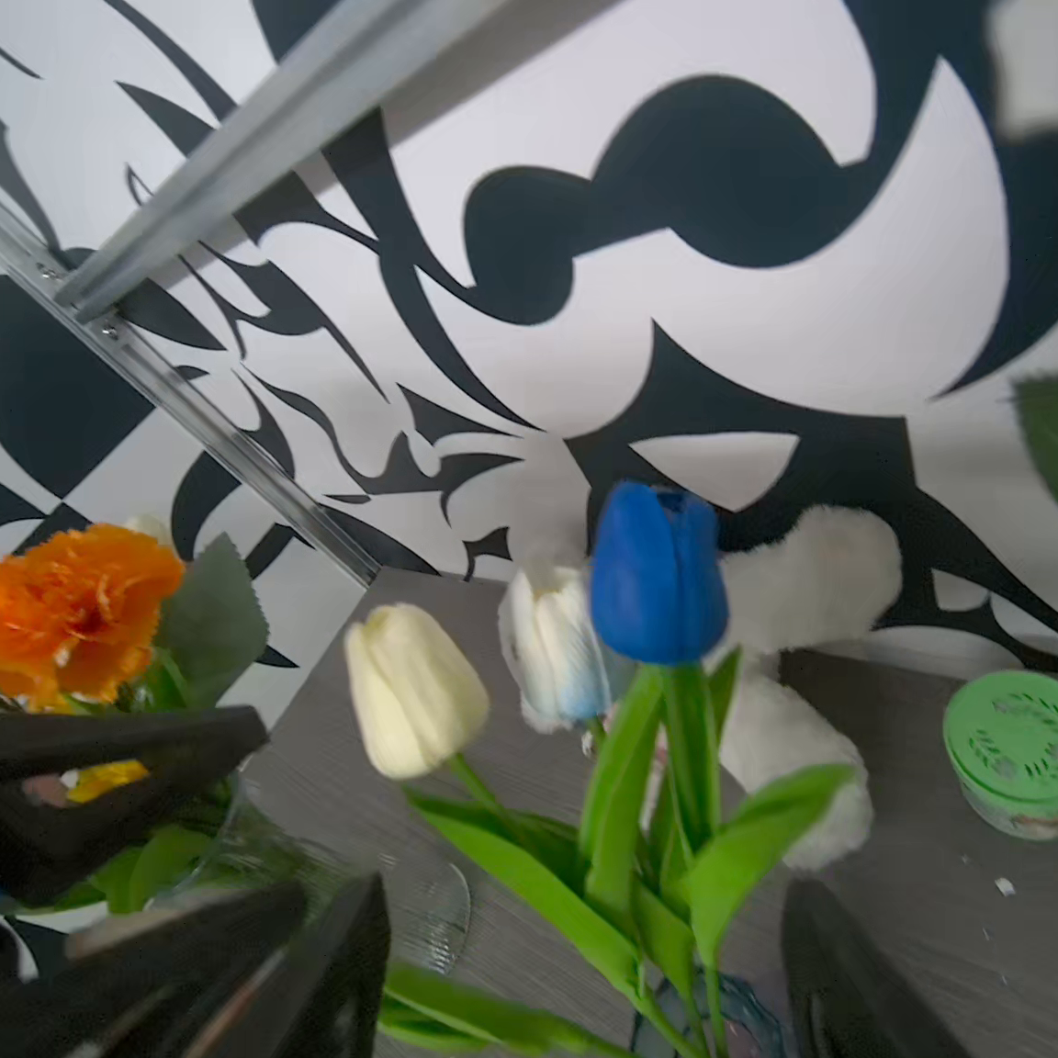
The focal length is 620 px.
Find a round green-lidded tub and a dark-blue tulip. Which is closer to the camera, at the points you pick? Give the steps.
Round green-lidded tub: at (1024, 737), depth ≈ 30.5 cm
Dark-blue tulip: at (657, 594), depth ≈ 14.5 cm
Comparison: 14.5 < 30.5
Answer: dark-blue tulip
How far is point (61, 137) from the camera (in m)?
0.435
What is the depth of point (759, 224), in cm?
26.3
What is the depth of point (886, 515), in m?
0.353
